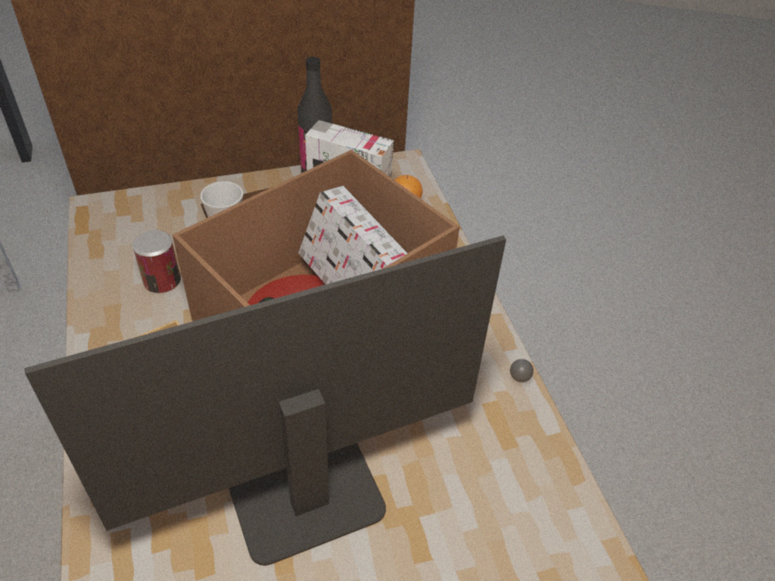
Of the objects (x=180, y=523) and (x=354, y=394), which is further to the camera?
(x=180, y=523)

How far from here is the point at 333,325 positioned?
0.893 metres

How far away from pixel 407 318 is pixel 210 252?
53.1cm

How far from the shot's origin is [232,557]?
1.090 meters

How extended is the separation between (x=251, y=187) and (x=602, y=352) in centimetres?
135.5

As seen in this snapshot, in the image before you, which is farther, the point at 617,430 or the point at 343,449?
the point at 617,430

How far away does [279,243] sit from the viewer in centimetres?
145.0

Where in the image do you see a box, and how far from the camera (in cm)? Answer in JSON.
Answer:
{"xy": [346, 239], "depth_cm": 133.8}

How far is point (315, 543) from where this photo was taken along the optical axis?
3.611 feet

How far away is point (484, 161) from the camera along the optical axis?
3.180 m

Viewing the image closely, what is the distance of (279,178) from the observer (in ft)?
5.687

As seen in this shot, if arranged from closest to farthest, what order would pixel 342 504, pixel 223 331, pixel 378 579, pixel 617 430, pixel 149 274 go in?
pixel 223 331
pixel 378 579
pixel 342 504
pixel 149 274
pixel 617 430

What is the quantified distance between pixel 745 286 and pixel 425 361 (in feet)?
6.887

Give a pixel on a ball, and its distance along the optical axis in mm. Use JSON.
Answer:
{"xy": [521, 370], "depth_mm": 1310}

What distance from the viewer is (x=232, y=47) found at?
1.664 m

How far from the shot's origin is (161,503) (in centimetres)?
100.3

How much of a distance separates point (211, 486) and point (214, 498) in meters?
0.144

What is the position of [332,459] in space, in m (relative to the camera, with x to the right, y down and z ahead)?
(-0.090, 0.278, 1.201)

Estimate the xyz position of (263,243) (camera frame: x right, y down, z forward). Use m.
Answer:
(-0.241, -0.090, 1.416)
